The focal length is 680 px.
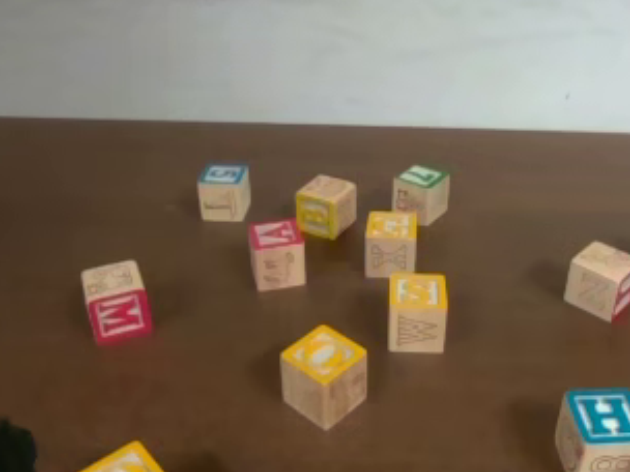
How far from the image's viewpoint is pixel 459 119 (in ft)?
2.01

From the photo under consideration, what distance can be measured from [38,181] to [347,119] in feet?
0.89

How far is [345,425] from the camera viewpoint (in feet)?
1.06

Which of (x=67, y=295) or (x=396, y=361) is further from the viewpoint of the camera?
(x=67, y=295)

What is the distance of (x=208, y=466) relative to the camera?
1.004ft

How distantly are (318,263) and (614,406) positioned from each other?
20.8 centimetres

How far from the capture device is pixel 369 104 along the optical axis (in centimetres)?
61.7

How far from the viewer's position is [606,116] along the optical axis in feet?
1.95

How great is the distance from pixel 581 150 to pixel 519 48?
10.4 centimetres

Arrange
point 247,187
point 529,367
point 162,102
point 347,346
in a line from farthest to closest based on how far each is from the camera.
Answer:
1. point 162,102
2. point 247,187
3. point 529,367
4. point 347,346

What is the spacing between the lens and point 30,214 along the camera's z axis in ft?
1.67

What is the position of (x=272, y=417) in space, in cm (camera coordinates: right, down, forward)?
(-2.0, 8.7, 32.9)

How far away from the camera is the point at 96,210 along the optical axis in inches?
19.97

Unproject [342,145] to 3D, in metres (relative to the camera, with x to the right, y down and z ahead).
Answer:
(0.026, -0.080, 0.592)

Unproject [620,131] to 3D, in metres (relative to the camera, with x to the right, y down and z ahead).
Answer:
(0.284, -0.097, 0.601)

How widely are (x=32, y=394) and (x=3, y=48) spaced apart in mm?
409

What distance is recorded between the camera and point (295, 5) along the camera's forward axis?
57.6cm

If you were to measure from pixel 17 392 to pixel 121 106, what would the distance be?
36.3 centimetres

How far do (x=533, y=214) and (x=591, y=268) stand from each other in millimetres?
117

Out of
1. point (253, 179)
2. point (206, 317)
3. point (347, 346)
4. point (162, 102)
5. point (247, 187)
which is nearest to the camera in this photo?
point (347, 346)

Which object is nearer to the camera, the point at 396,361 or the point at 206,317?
the point at 396,361

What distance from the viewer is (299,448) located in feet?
1.02

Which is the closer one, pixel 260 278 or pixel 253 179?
pixel 260 278
